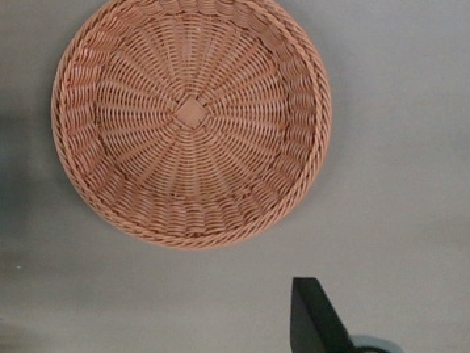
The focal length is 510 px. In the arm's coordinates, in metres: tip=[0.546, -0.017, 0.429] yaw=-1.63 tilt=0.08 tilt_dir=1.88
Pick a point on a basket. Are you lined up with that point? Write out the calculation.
Basket: at (189, 113)
Spot straight below the gripper: (197, 97)
Error right in the picture ≈ -0.009 m
Error up in the picture ≈ -0.019 m
Picture right, in the arm's axes = (cos(yaw), sin(yaw)) = (cos(-1.63), sin(-1.63)) = (-0.059, -0.998)
Picture up, in the arm's axes = (-sin(yaw), cos(yaw)) = (0.998, -0.059)
Move = error right × picture right + error up × picture up = -0.009 × (-0.059, -0.998) + (-0.019) × (0.998, -0.059) = (-0.018, 0.010) m
New position = tip + move = (0.546, -0.017) + (-0.018, 0.010) = (0.528, -0.007) m
Distance to move = √((-0.018)² + 0.010²) = 0.021 m
Lined up (within 0.02 m)? 0.021 ≥ 0.02, so no
